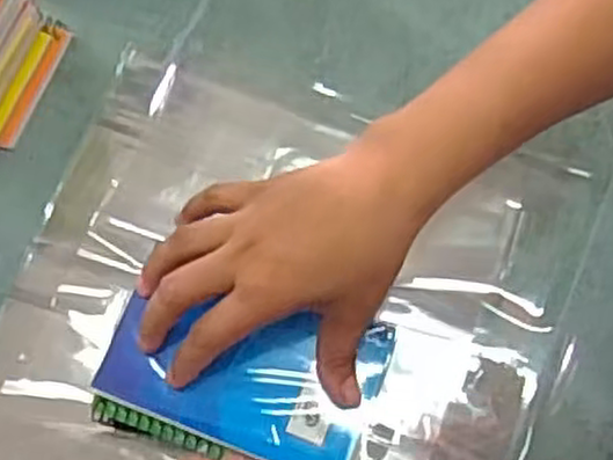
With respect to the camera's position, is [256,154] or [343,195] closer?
[343,195]

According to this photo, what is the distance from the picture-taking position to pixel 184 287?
0.38 m

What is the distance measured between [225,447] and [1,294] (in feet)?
0.56

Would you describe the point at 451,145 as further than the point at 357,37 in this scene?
No

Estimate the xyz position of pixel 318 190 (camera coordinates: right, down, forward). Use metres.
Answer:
(0.005, -0.017, 0.367)

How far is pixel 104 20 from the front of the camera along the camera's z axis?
0.53m

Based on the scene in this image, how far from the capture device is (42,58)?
51.6cm

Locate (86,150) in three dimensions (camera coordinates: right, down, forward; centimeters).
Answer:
(-13.0, -4.7, 50.5)

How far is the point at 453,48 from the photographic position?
519 mm

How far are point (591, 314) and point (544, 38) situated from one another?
19.3 centimetres

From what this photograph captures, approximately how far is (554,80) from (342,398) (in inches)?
6.91

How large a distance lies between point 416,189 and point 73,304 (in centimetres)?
23.7

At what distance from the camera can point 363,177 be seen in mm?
353

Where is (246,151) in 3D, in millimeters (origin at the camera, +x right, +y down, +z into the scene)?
(-36, -47, 510)

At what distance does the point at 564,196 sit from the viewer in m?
0.50

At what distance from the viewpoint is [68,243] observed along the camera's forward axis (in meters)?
0.49

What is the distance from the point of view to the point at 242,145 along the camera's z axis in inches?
20.06

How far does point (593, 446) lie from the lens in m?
0.47

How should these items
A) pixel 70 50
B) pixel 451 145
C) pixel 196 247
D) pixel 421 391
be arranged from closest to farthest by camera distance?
pixel 451 145 < pixel 196 247 < pixel 421 391 < pixel 70 50

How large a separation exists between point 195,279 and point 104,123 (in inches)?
6.55

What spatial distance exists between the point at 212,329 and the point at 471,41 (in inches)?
10.09

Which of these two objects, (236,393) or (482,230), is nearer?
(236,393)

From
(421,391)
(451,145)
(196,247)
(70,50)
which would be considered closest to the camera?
(451,145)
